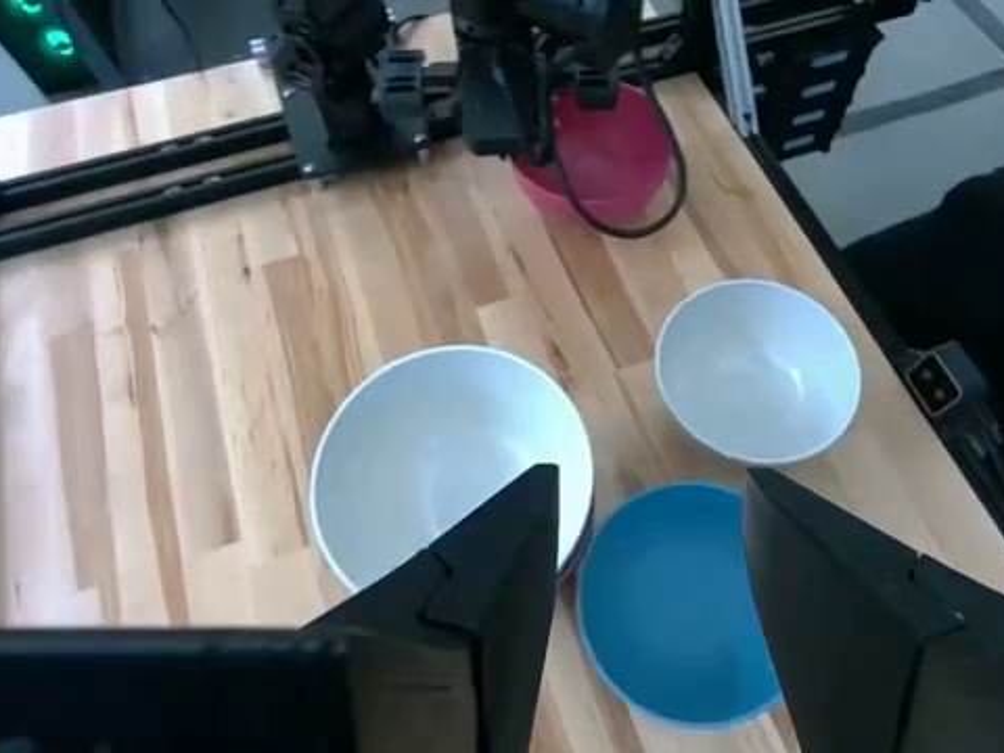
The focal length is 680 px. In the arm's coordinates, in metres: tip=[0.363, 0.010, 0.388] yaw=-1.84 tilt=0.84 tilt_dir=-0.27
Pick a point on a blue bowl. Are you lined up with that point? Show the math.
Blue bowl: pixel (668, 620)
Spot straight below the gripper: (617, 679)
Gap right in the picture: about 0.037 m
Gap up in the picture: about 0.041 m
Picture right, in the arm's axes = (cos(yaw), sin(yaw)) = (cos(-1.84), sin(-1.84)) = (-0.266, -0.964)
Picture up, in the arm's axes = (-sin(yaw), cos(yaw)) = (0.964, -0.266)
Move = gap right * picture right + gap up * picture up = 0.037 * (-0.266, -0.964) + 0.041 * (0.964, -0.266) = (0.030, -0.047) m
Goal = tip + move = (0.363, 0.010) + (0.030, -0.047) = (0.393, -0.037) m
Distance to move = sqrt(0.030^2 + (-0.047)^2) = 0.056 m
Lined up (within 0.02 m)? 0.056 >= 0.02, so no
